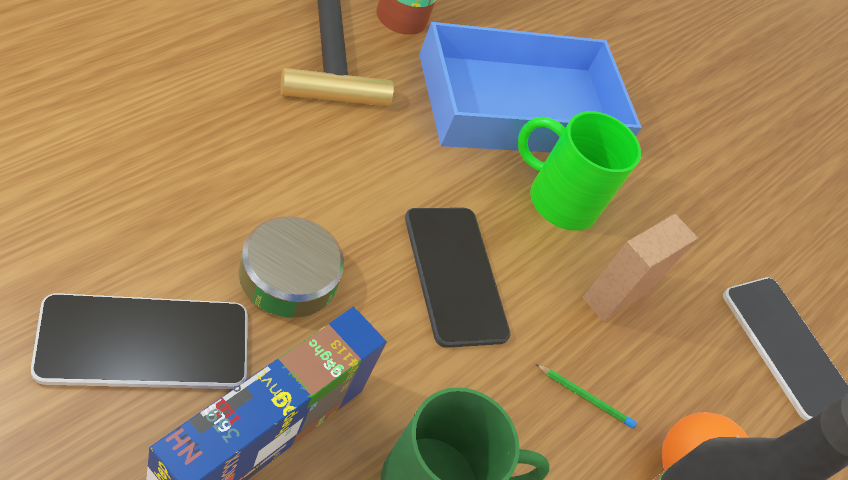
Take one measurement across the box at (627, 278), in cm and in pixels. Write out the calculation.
True span ≈ 11.5 cm
Endpoints: (596, 313), (680, 220)
Apparent span = √((680 − 596)² + (313 − 220)²) = 125 px
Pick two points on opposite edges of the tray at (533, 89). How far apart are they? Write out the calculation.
True span ≈ 22.2 cm
Endpoints: (426, 83), (628, 95)
Apparent span = √((628 − 426)² + (95 − 83)²) = 202 px
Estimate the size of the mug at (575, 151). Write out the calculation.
True span ≈ 11.3 cm
Endpoints: (535, 206), (603, 113)
Apparent span = √((603 − 535)² + (206 − 113)²) = 115 px
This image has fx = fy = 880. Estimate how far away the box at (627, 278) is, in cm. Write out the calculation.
Distance = focal length × true span ÷ apparent span = 880 × 11.5 ÷ 125 = 81.0 cm
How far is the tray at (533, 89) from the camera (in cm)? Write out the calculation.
Distance = focal length × true span ÷ apparent span = 880 × 22.2 ÷ 202 = 96.7 cm
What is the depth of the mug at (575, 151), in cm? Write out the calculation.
Distance = focal length × true span ÷ apparent span = 880 × 11.3 ÷ 115 = 86.5 cm
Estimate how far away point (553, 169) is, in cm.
84.7
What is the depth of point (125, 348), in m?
0.669
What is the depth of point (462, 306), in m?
0.780
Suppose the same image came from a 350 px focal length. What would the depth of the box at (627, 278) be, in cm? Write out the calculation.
Distance = focal length × true span ÷ apparent span = 350 × 11.5 ÷ 125 = 32.2 cm
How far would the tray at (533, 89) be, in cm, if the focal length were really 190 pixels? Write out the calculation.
Distance = focal length × true span ÷ apparent span = 190 × 22.2 ÷ 202 = 20.9 cm
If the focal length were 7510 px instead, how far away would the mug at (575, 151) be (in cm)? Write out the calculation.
Distance = focal length × true span ÷ apparent span = 7510 × 11.3 ÷ 115 = 737.9 cm
